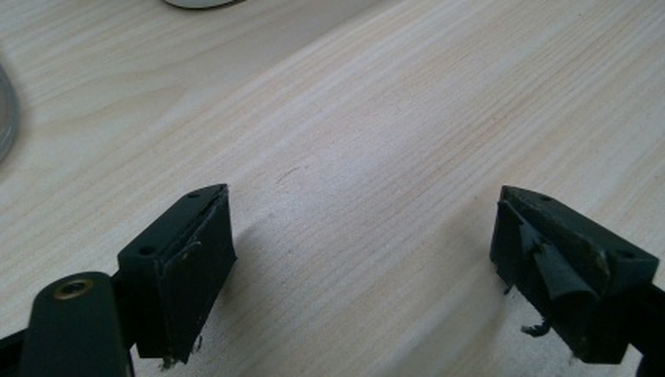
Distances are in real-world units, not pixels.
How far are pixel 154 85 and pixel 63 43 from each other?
52mm

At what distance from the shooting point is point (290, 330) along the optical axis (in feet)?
0.30

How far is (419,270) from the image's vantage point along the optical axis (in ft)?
0.33

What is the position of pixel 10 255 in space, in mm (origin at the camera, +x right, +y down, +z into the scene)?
(-98, 20, 103)

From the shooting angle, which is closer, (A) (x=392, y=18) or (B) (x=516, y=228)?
(B) (x=516, y=228)

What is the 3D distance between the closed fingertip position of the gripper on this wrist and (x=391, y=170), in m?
0.02

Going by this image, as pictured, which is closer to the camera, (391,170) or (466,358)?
(466,358)

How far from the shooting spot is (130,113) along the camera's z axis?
128 mm

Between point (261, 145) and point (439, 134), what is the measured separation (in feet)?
0.21

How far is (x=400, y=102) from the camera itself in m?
0.13

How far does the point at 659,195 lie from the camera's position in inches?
4.39

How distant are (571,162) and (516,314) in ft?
0.20

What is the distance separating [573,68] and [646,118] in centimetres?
3.2

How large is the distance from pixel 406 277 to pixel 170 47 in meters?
0.13

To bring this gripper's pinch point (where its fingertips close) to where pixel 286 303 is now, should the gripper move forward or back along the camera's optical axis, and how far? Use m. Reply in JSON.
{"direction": "back", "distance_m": 0.018}

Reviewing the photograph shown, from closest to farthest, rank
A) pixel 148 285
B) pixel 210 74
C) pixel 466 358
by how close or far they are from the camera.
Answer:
1. pixel 148 285
2. pixel 466 358
3. pixel 210 74

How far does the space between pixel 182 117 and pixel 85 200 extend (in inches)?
1.69

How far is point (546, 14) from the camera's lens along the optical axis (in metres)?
0.16

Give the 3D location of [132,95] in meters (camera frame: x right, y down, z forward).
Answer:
(-0.079, -0.037, 0.133)

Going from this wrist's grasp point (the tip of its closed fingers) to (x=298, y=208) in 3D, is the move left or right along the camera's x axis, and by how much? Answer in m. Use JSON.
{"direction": "left", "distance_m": 0.020}

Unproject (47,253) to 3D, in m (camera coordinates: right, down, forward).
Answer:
(-0.087, 0.020, 0.103)

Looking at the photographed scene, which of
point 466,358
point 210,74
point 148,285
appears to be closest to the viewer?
point 148,285

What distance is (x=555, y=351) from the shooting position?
90mm

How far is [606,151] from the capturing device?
12.0cm

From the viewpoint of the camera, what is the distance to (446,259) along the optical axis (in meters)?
0.10

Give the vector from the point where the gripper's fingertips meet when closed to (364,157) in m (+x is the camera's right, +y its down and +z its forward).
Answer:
(0.002, -0.018, 0.005)

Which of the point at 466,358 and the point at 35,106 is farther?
the point at 35,106
